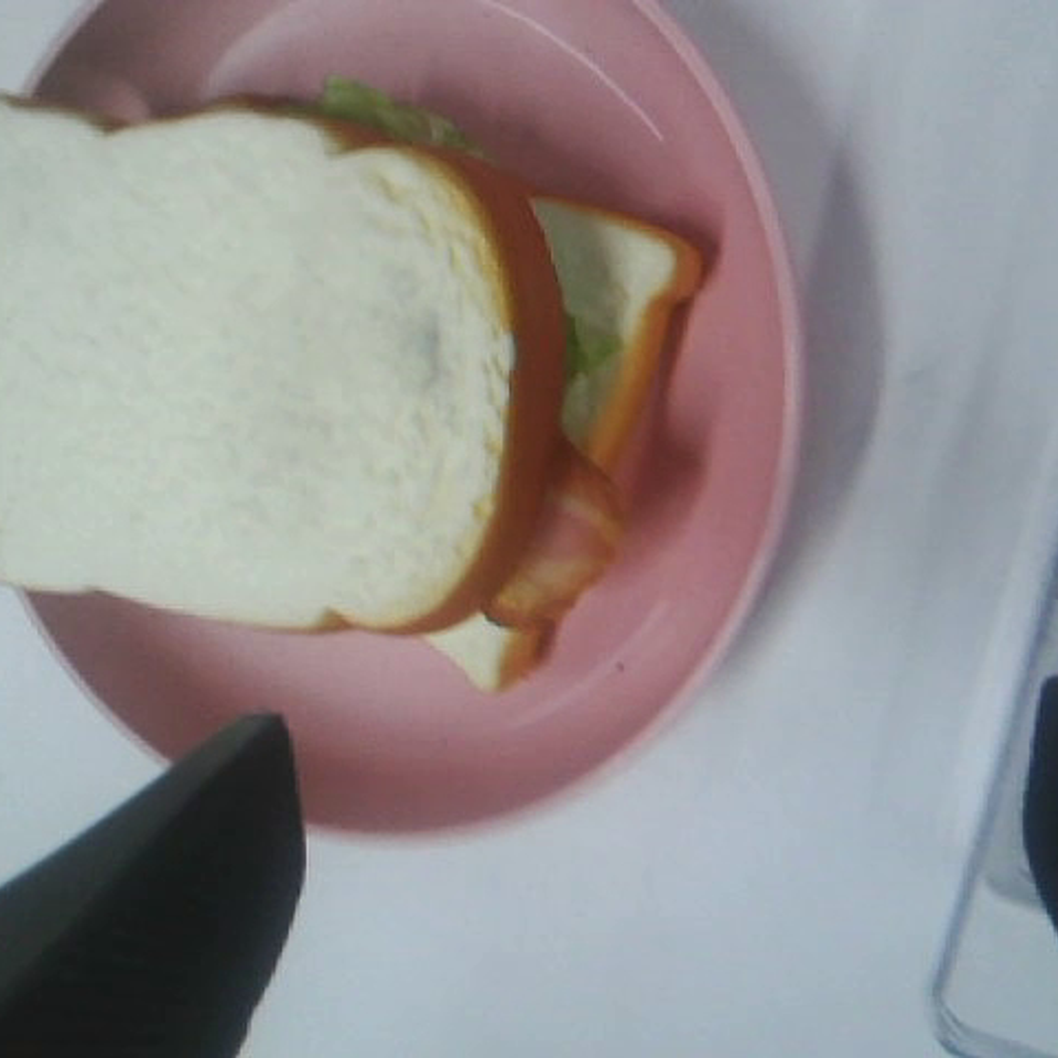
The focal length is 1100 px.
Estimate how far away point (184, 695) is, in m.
0.275
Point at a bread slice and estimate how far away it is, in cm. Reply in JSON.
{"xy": [272, 384], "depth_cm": 21.1}
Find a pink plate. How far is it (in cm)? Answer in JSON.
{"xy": [589, 98], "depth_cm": 23.1}
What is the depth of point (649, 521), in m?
0.246
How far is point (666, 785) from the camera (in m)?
0.260
